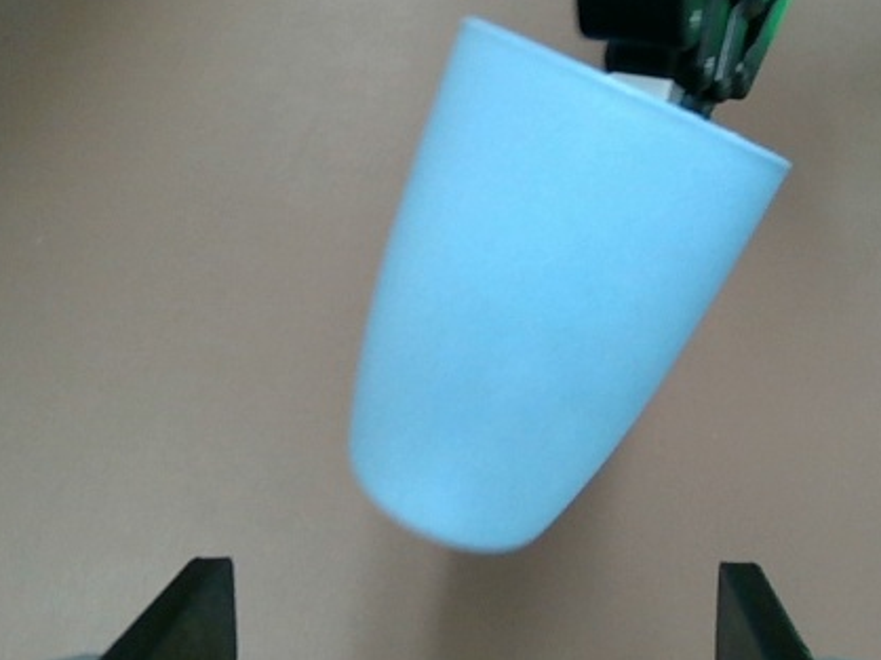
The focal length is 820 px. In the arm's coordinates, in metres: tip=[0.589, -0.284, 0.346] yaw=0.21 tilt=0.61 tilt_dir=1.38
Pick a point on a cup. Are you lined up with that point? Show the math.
Cup: pixel (557, 325)
Going straight down, the gripper lands at: (361, 643)
Error right in the image ≈ 0.027 m
Error up in the image ≈ 0.067 m
Image right, in the arm's axes = (cos(yaw), sin(yaw)) = (cos(0.21), sin(0.21)) = (0.978, 0.208)
Image up, in the arm's axes = (-sin(yaw), cos(yaw)) = (-0.208, 0.978)
Move = error right × image right + error up × image up = 0.027 × (0.978, 0.208) + 0.067 × (-0.208, 0.978) = (0.012, 0.071) m
Target = tip + move = (0.589, -0.284) + (0.012, 0.071) = (0.601, -0.213) m
Distance to move = √(0.012² + 0.071²) = 0.072 m
Lined up (within 0.02 m)? 0.072 ≥ 0.02, so no
